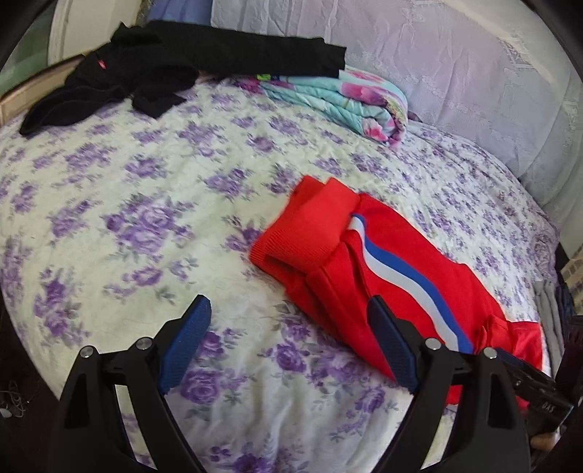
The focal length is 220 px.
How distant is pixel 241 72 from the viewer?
40.9 centimetres

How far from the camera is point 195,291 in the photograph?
12.7 centimetres

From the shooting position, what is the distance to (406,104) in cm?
58.2

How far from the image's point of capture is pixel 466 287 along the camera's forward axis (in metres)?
0.211

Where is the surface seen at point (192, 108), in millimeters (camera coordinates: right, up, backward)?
(-160, 220, -305)

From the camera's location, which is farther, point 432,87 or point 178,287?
point 432,87

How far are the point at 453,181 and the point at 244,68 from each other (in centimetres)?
63.0

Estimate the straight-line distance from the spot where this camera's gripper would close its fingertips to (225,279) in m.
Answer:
0.043

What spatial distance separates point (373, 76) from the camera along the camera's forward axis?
55.9 centimetres

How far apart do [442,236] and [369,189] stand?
5.78 inches

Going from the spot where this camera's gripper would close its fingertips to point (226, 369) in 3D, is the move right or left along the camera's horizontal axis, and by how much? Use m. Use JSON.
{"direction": "left", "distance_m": 0.033}

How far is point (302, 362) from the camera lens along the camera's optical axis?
0.116 meters

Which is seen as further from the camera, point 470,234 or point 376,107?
point 376,107

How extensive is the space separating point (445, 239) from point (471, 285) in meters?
0.093

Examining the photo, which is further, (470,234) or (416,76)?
(416,76)

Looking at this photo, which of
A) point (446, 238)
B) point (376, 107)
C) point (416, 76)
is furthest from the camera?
point (416, 76)

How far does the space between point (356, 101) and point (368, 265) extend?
1.328ft

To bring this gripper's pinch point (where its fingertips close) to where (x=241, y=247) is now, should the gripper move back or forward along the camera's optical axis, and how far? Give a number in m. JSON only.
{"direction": "forward", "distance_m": 0.031}

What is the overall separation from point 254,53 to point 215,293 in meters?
0.529

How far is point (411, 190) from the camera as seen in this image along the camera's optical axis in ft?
1.088

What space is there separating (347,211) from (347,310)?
0.273ft

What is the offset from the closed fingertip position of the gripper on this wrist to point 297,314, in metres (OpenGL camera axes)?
(0.006, -0.013, -0.008)

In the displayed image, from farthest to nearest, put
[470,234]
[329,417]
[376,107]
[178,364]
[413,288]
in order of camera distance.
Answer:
[376,107]
[470,234]
[413,288]
[329,417]
[178,364]

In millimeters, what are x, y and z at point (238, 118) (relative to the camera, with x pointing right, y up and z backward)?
(-80, 197, -318)

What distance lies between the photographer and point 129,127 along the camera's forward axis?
0.763 feet

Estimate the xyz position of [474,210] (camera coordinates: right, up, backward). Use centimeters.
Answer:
(48.4, 7.5, -43.1)

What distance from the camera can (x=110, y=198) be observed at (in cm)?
14.7
